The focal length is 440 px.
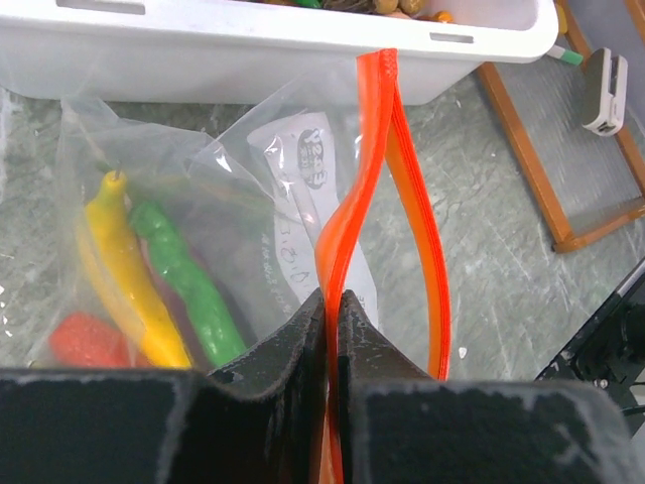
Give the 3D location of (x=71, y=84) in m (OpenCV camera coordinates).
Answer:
(-0.174, -0.109, 0.312)

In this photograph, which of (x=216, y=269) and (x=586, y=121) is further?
(x=586, y=121)

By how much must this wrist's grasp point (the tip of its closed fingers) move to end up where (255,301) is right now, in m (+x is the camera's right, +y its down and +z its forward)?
(-0.049, 0.023, 0.152)

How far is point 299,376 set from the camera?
7.6 centimetres

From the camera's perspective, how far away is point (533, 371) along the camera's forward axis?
424 mm

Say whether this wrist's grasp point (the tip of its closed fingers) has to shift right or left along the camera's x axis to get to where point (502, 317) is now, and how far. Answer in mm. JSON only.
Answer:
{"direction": "right", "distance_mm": 177}

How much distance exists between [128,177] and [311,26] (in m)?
0.184

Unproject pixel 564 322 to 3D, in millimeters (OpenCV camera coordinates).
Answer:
(261, 87, 449)

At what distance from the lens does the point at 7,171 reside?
32.0 cm

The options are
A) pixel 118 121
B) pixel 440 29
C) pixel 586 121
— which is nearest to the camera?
pixel 440 29

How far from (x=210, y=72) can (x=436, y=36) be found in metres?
0.156

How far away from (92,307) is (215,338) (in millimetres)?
94

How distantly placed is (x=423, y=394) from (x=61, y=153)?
1.211 ft

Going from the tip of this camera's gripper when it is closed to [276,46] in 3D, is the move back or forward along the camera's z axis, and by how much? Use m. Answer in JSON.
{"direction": "forward", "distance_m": 0.106}

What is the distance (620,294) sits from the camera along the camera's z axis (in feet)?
1.587

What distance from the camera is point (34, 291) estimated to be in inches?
12.19

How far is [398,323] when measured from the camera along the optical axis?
1.276ft

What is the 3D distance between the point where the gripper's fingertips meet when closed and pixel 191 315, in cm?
18.2

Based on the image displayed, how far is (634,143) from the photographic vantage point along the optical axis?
520 mm

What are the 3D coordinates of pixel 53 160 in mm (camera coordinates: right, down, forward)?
(-197, -59, 331)

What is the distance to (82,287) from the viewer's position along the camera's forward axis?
317 millimetres

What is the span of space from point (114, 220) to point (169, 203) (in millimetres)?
40

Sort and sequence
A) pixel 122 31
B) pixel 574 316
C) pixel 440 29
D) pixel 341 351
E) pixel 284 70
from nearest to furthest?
pixel 341 351 → pixel 122 31 → pixel 440 29 → pixel 284 70 → pixel 574 316

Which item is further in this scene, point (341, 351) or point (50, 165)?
point (50, 165)

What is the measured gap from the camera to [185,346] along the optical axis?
299mm

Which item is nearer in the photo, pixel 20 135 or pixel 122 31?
pixel 122 31

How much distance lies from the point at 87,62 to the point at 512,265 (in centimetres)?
40.6
